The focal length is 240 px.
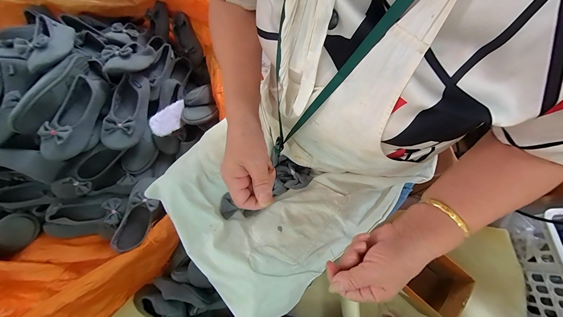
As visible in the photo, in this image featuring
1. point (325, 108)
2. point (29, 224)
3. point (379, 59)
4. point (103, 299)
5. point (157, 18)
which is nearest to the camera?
point (379, 59)

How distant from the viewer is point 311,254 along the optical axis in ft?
1.26

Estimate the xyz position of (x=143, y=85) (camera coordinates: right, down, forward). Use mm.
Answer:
(-407, -214, 699)

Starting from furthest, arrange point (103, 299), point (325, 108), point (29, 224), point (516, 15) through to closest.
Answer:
point (29, 224)
point (103, 299)
point (325, 108)
point (516, 15)

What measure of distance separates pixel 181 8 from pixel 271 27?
85.7 centimetres

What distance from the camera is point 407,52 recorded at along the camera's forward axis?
167 mm

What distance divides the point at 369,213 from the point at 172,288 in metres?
0.54

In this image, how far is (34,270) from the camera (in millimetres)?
727

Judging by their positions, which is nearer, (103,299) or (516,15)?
(516,15)

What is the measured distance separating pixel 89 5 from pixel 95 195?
76.2cm

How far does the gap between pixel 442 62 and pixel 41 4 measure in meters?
1.44

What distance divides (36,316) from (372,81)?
942 mm

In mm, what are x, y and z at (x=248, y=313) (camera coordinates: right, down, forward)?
(-52, 242, 371)

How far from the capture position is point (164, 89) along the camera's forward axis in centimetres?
77.8

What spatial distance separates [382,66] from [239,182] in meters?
0.20

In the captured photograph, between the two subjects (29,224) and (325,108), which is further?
(29,224)

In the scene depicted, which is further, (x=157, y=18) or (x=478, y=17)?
(x=157, y=18)

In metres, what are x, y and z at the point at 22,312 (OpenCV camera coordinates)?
(-0.748, 0.445, 0.685)

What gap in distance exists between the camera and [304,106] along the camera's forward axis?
283 mm

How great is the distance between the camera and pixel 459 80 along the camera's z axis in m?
0.18

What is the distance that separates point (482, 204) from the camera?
27.2 cm

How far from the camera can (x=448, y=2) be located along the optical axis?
138 millimetres

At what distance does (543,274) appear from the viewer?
0.58 meters
